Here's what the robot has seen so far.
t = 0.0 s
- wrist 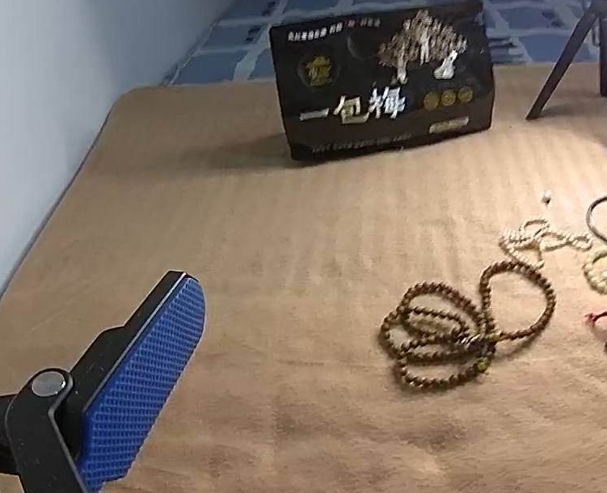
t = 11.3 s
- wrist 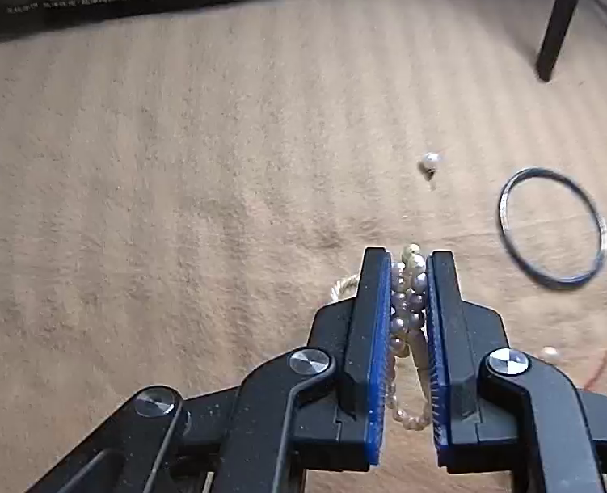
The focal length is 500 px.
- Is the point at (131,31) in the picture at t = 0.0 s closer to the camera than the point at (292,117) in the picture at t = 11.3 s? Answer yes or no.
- No
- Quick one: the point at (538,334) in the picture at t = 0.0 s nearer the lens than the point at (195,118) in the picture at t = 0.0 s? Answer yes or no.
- Yes
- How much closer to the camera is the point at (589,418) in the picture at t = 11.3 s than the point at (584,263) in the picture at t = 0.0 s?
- 30.6 centimetres
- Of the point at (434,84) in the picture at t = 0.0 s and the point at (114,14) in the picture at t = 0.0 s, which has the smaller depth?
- The point at (434,84) in the picture at t = 0.0 s
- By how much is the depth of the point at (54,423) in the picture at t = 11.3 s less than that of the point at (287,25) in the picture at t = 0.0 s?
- 29.2 centimetres
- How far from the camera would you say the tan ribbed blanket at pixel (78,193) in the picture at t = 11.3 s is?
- 21.4 centimetres
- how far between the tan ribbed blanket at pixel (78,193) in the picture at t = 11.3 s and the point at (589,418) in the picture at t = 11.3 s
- 21.4 centimetres
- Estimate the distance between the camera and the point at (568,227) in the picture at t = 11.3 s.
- 24.8 centimetres
